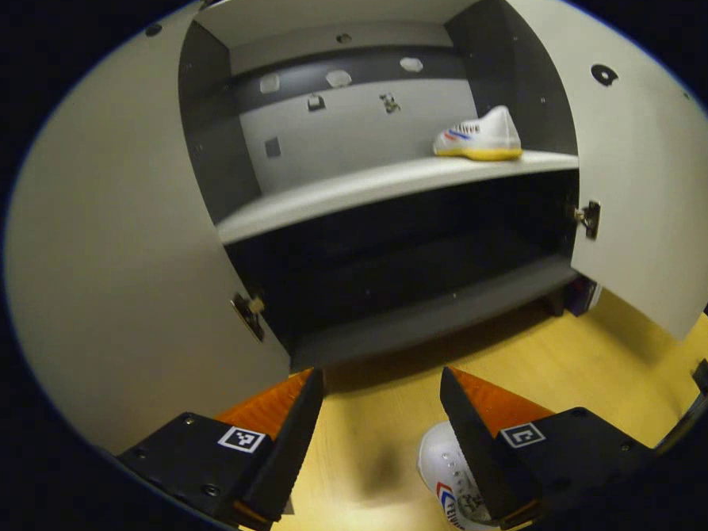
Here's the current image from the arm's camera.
The spot at pixel (539, 112) is at a depth of 253 millimetres.
In camera coordinates, the spot at pixel (288, 138) has a depth of 418 millimetres.
The camera is separated from the spot at pixel (589, 324) by 290 millimetres.
Comparing the spot at pixel (262, 420) with the spot at pixel (477, 285), the object at greater depth is the spot at pixel (477, 285).
Checking the spot at pixel (351, 242) against the spot at pixel (425, 377), the one with less depth is the spot at pixel (425, 377).
